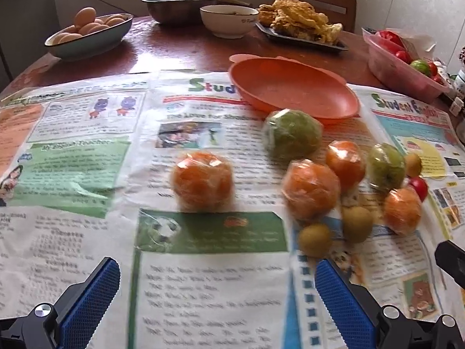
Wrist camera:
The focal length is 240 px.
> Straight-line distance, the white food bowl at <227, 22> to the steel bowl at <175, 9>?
About 0.139 meters apart.
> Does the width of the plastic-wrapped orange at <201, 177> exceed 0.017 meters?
Yes
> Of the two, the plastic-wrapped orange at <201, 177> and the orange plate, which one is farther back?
I think the orange plate.
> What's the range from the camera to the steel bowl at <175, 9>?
The camera is 0.389 meters from the steel bowl at <175, 9>.
